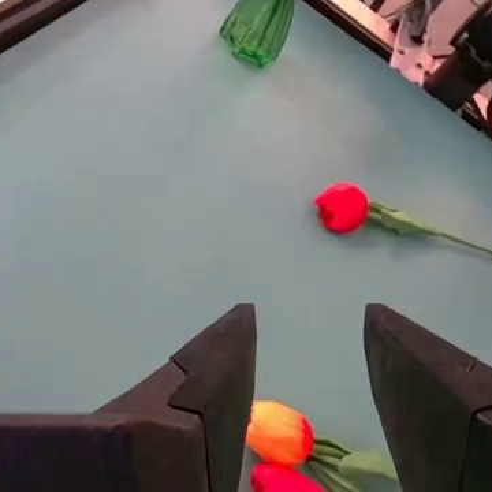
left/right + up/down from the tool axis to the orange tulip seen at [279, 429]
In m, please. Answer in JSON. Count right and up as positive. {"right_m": -0.008, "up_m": -0.117}
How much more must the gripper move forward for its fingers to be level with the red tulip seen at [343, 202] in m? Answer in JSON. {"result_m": 0.270}
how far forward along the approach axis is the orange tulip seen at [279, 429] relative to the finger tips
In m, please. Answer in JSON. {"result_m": 0.094}
